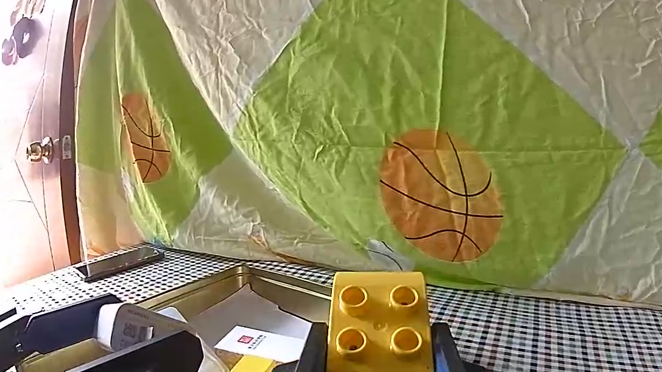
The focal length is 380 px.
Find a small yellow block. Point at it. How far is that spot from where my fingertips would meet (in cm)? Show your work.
Where the fingertips would meet: pixel (379, 339), depth ≈ 12.9 cm
Small yellow block: pixel (380, 349), depth ≈ 10.4 cm
Forward = object depth - fingertip depth = 10.4 - 12.9 = -2.5 cm
Right of the fingertips ≈ 0.0 cm
Down from the fingertips ≈ -0.4 cm
Total distance = sqrt(forward^2 + right^2 + down^2) = sqrt((-2.5)^2 + 0.0^2 + (-0.4)^2) = 2.5 cm
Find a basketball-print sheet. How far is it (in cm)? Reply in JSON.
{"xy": [471, 60], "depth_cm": 39.9}
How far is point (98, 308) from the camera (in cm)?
13.9
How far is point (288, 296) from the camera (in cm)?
39.1
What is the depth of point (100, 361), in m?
0.086
